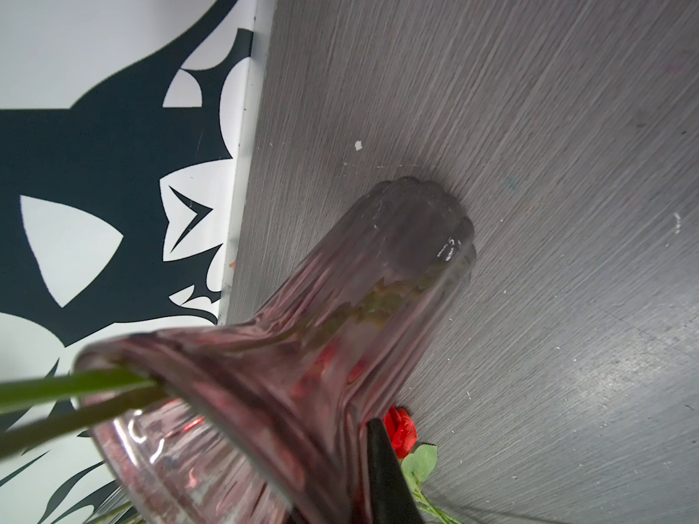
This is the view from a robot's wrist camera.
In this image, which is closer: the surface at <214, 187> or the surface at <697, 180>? surface at <697, 180>
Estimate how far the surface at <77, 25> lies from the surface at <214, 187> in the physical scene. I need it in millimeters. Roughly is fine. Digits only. 163
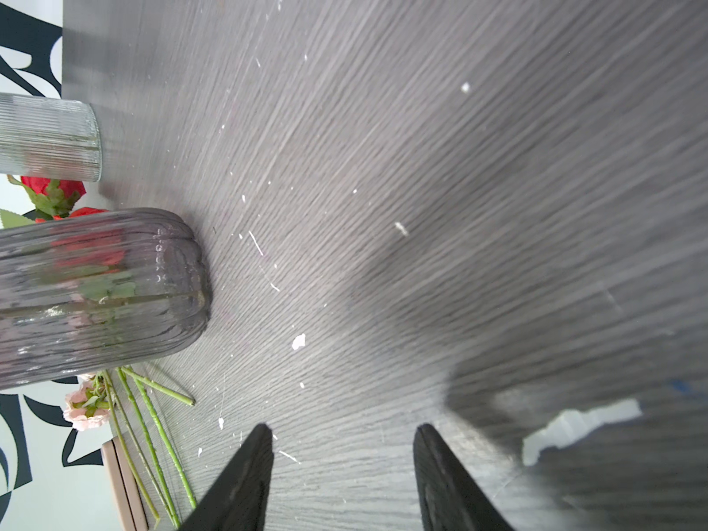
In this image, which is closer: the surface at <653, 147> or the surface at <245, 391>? surface at <653, 147>
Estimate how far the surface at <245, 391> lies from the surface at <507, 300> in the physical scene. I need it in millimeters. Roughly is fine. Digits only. 175
